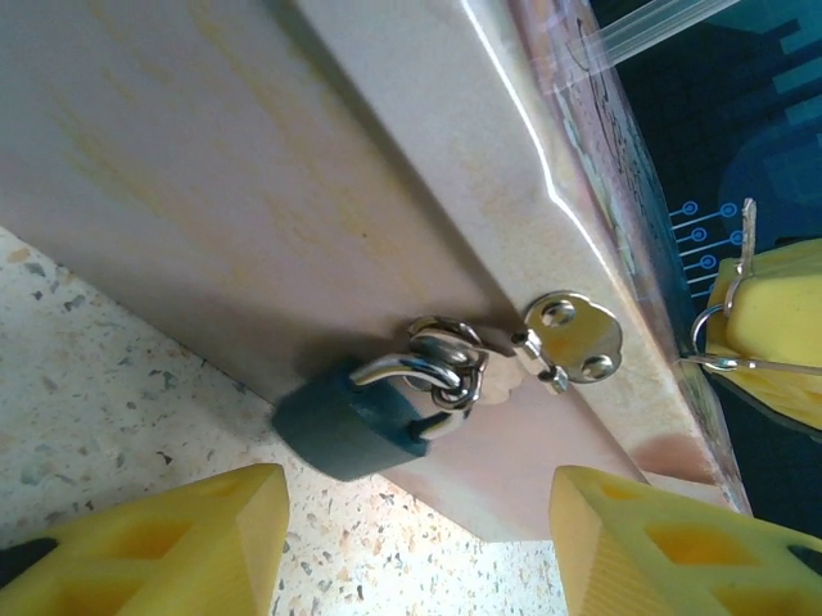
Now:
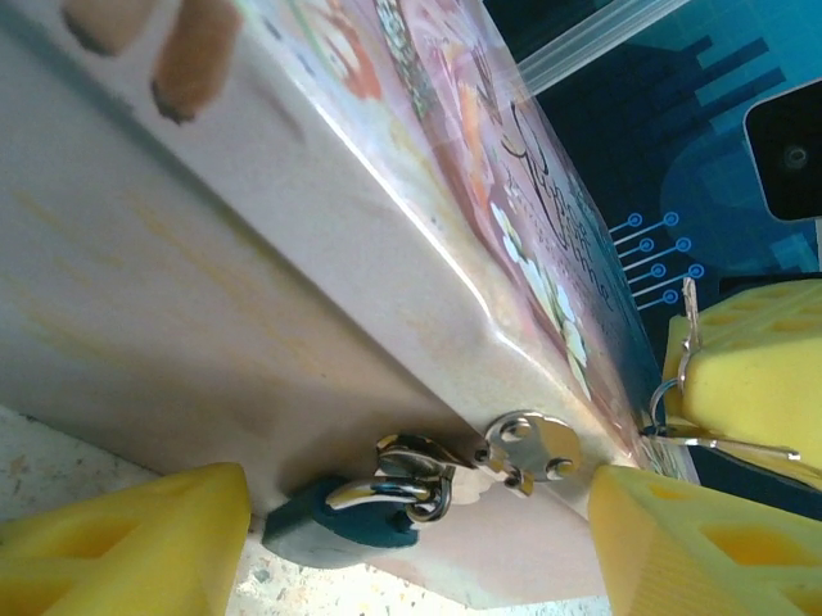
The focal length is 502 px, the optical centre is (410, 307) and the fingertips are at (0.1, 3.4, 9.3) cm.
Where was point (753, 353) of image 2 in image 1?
[808, 280]
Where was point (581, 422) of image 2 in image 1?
[627, 316]
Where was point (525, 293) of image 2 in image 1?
[583, 173]
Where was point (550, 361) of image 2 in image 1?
[603, 240]
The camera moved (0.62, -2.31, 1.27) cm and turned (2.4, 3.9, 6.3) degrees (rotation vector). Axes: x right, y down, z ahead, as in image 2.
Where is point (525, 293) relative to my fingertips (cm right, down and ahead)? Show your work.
Same point in image 1: (583, 173)
Lens distortion: small
Without the rotation = (583, 173) rotated by (-2.4, -3.9, -6.3) degrees = (530, 182)
Parallax in y = 182 - 293 = -111 px
Pixels from centre = 182 - 307 = -125 px
Depth = (focal length × move down - pixels from centre × move ahead) / parallax = (502 × (-2.31) - (-125) × 1.27) / (-111) = (-1159.62 - (-158.75)) / (-111) = -1000.87 / (-111) = 9.0 cm
Right of the camera = (x - centre x) × depth / focal length = (525 - 410) × 9.0 / 502 = 2.1 cm
Down from the camera = (y - centre y) × depth / focal length = (293 - 307) × 9.0 / 502 = -0.3 cm
From the fingertips = (right, down, depth) - fingertips = (2.1, -0.3, 9.0) - (0.1, 3.4, 9.3) = (2.0, -3.7, -0.3) cm
Between the fingers? no
